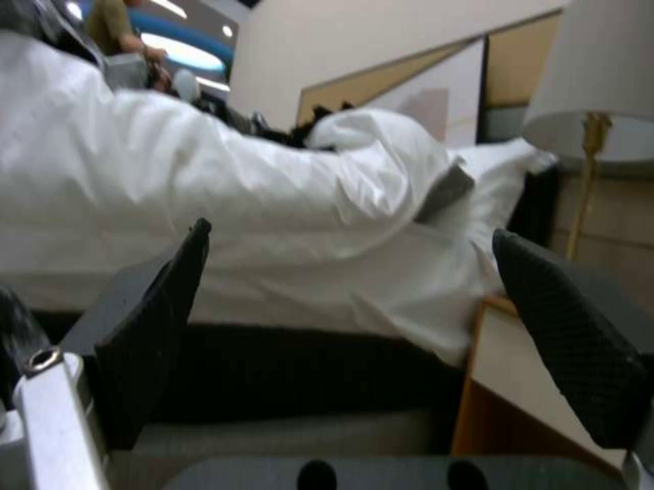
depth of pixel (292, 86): 245.2 centimetres
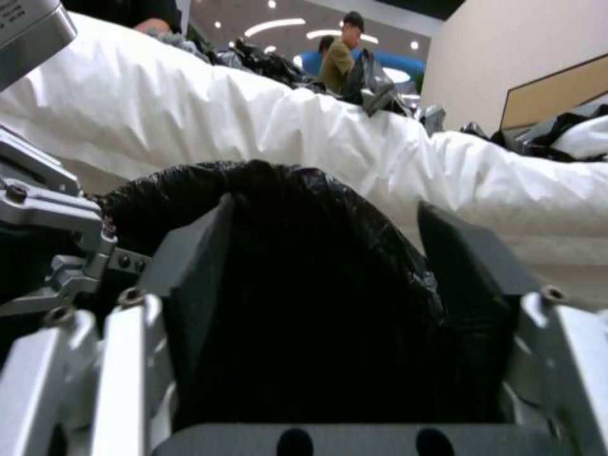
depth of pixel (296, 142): 50.9 centimetres
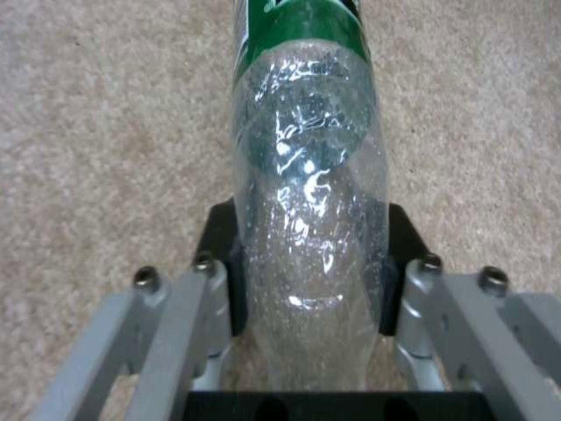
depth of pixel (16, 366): 12.5 centimetres
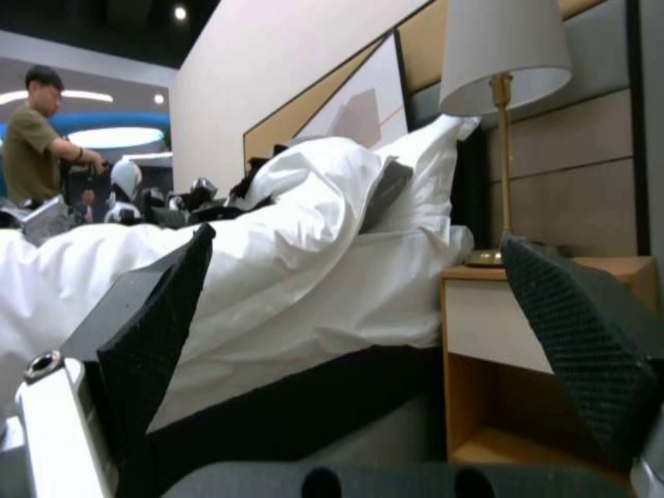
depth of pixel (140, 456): 47.5 centimetres
